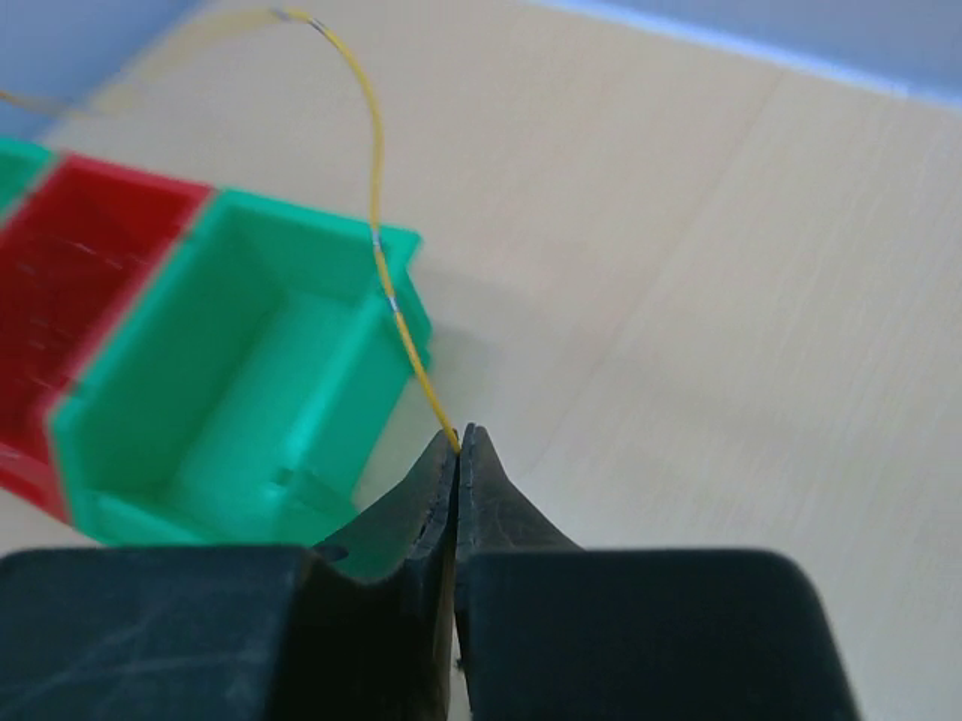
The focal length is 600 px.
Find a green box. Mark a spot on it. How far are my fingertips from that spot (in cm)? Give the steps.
Where the fingertips would meet: at (463, 441), depth ≈ 14.9 cm
Green box: at (226, 421), depth ≈ 33.2 cm
Ahead = object depth − fingertip depth = 33.2 − 14.9 = 18.3 cm
Right of the fingertips ≈ -14.0 cm
Down from the fingertips ≈ 1.3 cm
Distance = √(ahead² + right² + down²) = √(18.3² + (-14.0)² + 1.3²) = 23.1 cm
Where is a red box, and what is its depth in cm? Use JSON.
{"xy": [81, 247], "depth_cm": 36.1}
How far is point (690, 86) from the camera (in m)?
0.401
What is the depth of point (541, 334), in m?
0.330
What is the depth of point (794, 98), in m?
0.381
